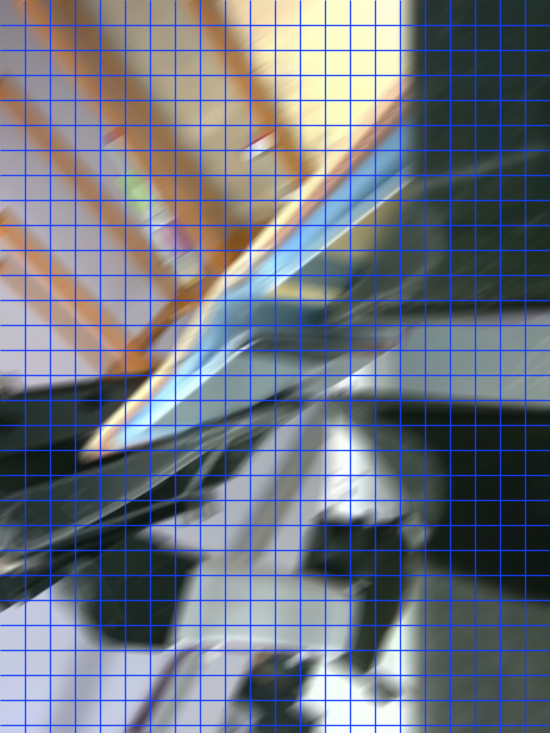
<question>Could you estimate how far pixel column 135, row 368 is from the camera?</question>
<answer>474 millimetres</answer>
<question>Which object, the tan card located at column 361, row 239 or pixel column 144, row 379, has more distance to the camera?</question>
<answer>Pixel column 144, row 379</answer>
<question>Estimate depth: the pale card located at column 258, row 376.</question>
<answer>148 millimetres</answer>
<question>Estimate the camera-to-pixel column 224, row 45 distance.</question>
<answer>450 millimetres</answer>
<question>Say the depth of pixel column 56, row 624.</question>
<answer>526 millimetres</answer>
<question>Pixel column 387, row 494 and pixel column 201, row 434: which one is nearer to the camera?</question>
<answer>Pixel column 201, row 434</answer>
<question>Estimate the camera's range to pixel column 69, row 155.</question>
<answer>498 millimetres</answer>
